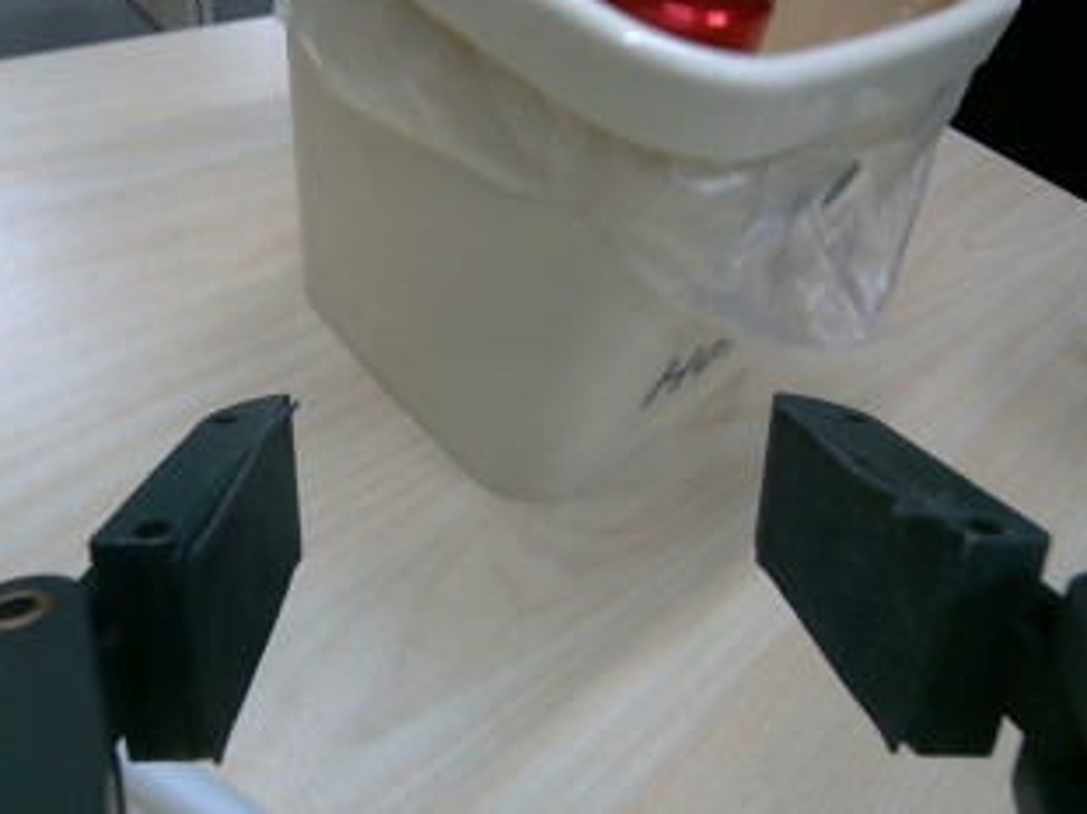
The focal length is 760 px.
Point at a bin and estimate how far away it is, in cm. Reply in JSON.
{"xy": [606, 197], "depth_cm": 15.0}
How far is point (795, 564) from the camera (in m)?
0.092
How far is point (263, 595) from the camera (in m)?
0.085
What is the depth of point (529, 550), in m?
0.235
